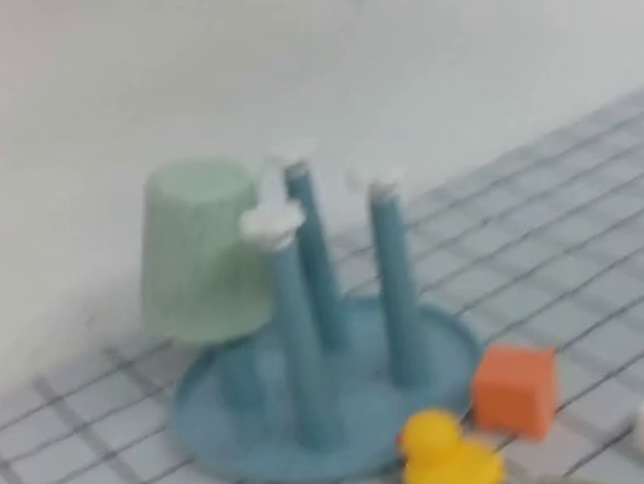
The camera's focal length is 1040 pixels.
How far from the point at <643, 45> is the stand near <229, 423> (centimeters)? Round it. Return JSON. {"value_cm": 63}
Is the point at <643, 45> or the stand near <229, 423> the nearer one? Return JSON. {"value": "stand near <229, 423>"}
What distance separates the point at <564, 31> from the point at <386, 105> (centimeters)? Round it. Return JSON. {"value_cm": 22}
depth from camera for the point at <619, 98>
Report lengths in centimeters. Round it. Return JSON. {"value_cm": 104}
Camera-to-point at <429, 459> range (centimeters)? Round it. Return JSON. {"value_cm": 51}
